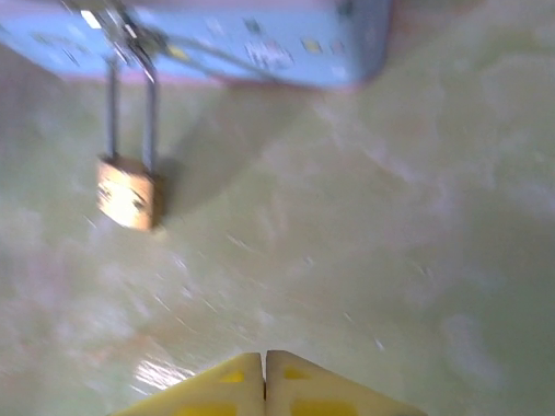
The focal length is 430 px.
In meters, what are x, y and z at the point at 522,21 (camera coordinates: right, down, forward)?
(0.088, -0.067, 0.156)

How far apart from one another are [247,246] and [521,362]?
4.03 inches

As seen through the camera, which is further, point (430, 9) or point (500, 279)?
point (430, 9)

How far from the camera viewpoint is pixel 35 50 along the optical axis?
0.595 ft

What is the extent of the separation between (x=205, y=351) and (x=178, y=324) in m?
0.016

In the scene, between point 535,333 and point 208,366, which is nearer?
point 535,333

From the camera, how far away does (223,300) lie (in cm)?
17.3

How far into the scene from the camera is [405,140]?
0.162 m

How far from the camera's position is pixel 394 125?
0.164 m

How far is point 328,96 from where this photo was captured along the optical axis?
17.3 centimetres

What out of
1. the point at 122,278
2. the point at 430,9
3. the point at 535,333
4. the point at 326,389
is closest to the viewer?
the point at 326,389

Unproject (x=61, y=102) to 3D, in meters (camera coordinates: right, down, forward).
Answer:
(-0.113, -0.055, 0.217)

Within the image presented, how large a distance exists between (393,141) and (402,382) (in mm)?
87

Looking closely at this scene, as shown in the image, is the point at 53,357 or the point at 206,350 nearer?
the point at 206,350

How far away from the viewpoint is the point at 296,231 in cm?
16.9

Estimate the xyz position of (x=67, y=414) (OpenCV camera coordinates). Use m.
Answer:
(-0.095, 0.093, 0.186)

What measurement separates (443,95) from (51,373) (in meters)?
0.207

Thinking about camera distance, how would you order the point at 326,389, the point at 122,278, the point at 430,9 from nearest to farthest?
the point at 326,389 → the point at 430,9 → the point at 122,278

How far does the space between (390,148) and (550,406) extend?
0.098 m

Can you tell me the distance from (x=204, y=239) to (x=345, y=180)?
64 mm

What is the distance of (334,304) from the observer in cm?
16.0

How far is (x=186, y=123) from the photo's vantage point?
192 mm

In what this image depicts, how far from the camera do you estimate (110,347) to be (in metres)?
0.185
